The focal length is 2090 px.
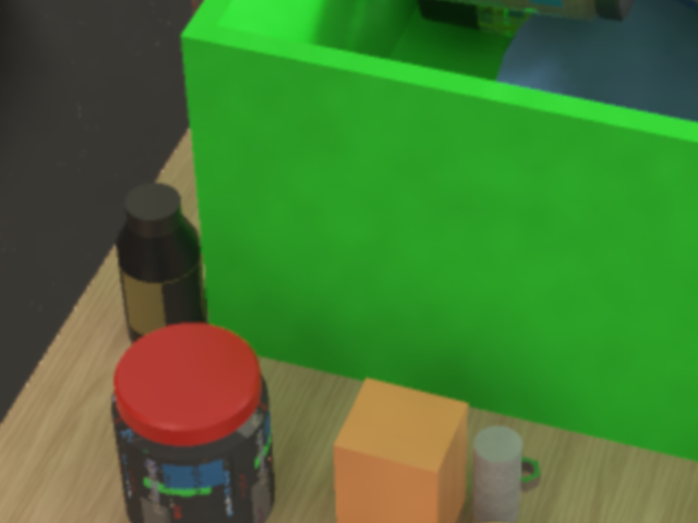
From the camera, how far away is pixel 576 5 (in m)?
1.179

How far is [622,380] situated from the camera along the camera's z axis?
109.2cm

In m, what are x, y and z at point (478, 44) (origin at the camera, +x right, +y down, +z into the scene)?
(0.086, -0.143, 1.374)

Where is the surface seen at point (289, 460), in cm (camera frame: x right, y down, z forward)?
(-3.2, 10.7, 112.3)

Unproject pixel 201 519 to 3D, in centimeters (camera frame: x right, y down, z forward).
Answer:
(-7.3, 12.9, 105.2)

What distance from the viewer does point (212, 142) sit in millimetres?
1077

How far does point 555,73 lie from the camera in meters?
1.217

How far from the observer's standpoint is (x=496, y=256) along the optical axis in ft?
3.485

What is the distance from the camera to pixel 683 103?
1.239 meters

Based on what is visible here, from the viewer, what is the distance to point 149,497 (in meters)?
1.049

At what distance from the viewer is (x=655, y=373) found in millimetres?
1080

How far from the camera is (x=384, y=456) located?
1.025m
